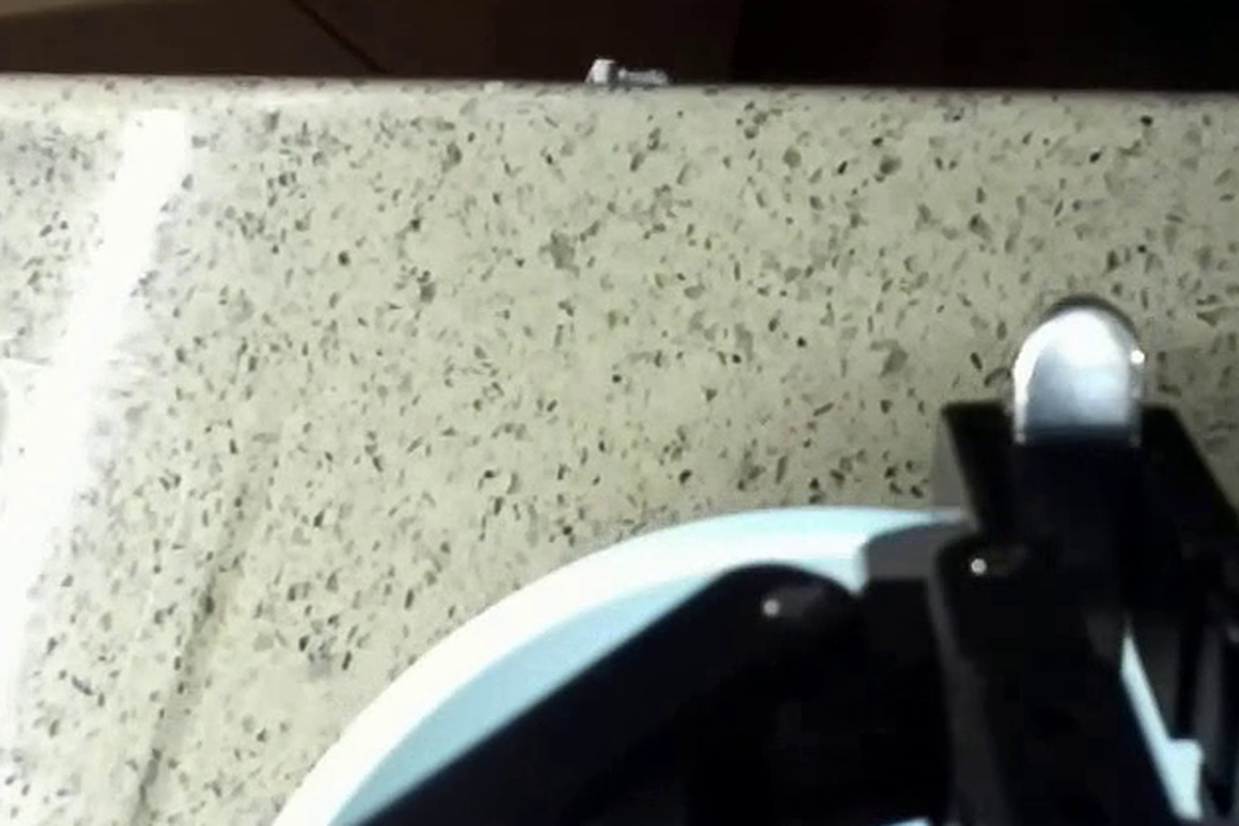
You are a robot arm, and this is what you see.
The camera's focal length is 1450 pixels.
Query: What is the distance between the camera and the spoon? A rough figure will do.
Result: about 157 mm
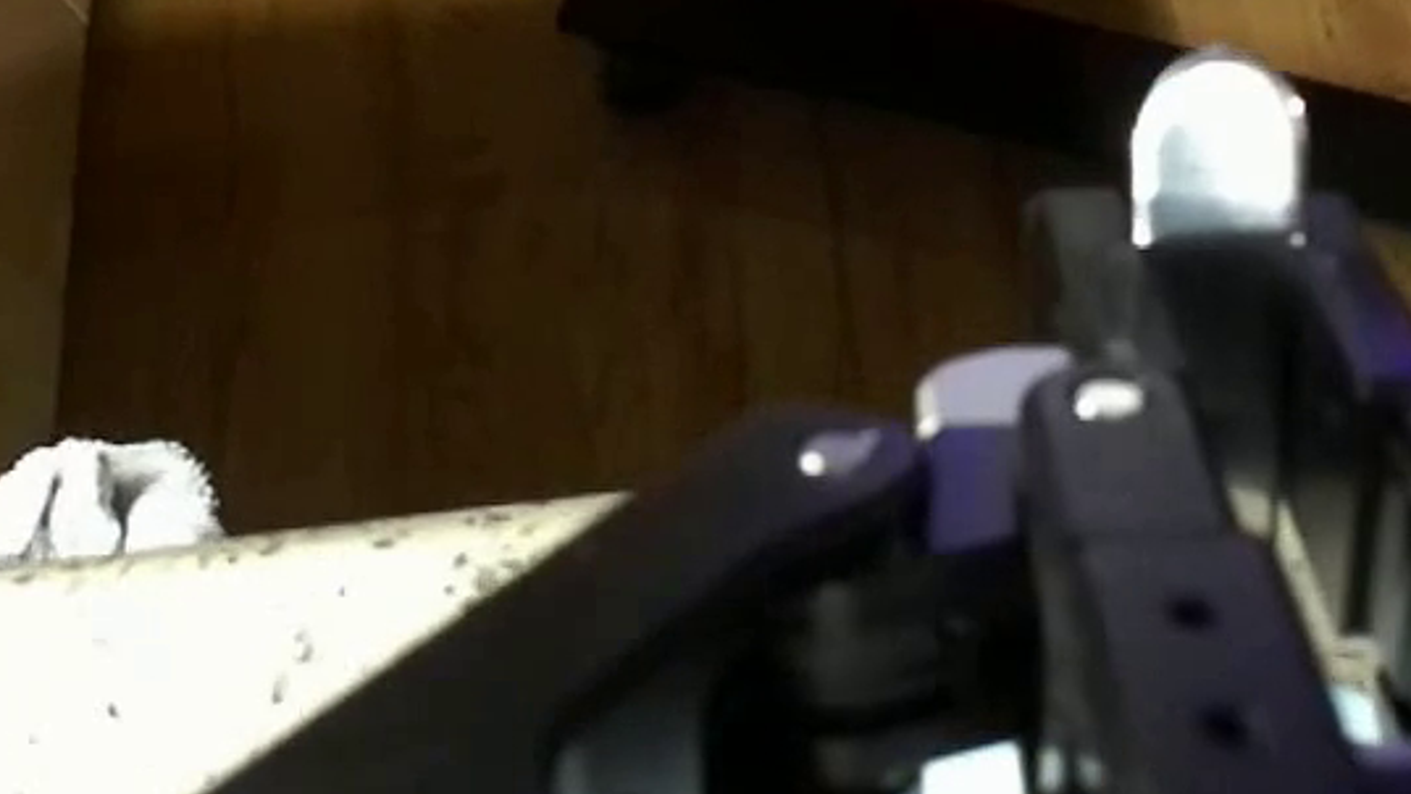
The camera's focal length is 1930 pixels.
Query: What is the distance between the camera and the spoon? A rough figure will do.
Result: about 163 mm
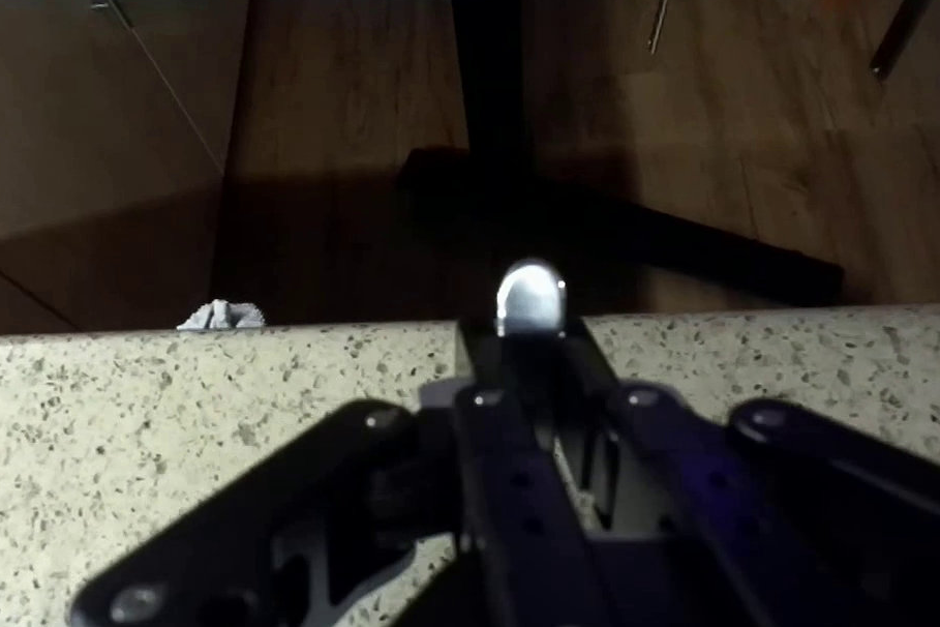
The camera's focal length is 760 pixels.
Query: What is the distance between the camera and the spoon handle? A rough figure will do.
Result: about 159 mm
